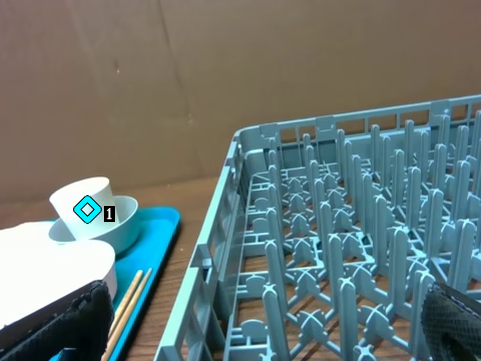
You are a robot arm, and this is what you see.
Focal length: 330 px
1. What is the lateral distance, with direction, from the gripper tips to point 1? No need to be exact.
Roughly 0.24 m to the left for point 1.
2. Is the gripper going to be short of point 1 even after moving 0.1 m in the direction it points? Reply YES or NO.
YES
